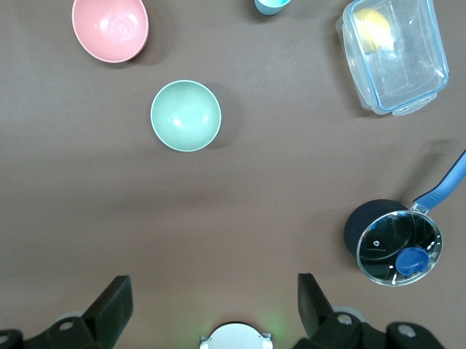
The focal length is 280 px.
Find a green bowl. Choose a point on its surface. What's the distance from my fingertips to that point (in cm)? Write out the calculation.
Where the fingertips would meet: at (216, 278), depth: about 16.4 cm
Green bowl: at (185, 110), depth: about 58.2 cm
Ahead = object depth - fingertip depth = 58.2 - 16.4 = 41.8 cm
Right of the fingertips: about -9.2 cm
Down from the fingertips: about -19.4 cm
Distance = sqrt(ahead^2 + right^2 + down^2) = sqrt(41.8^2 + (-9.2)^2 + (-19.4)^2) = 47.0 cm
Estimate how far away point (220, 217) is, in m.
0.646
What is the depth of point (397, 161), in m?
0.606
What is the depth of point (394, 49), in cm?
52.4
